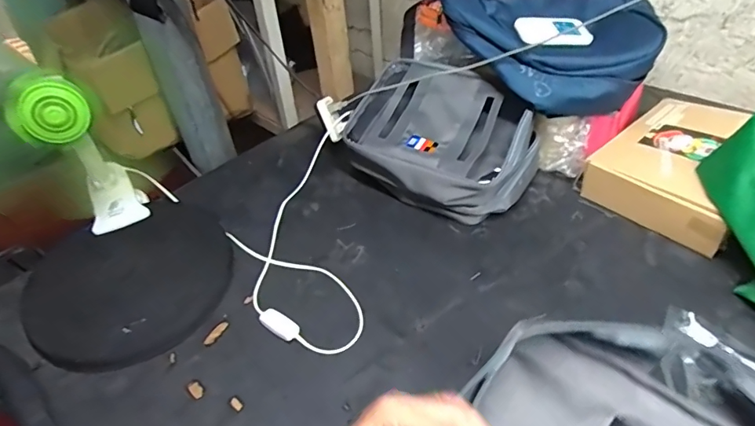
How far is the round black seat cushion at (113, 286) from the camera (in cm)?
68.1
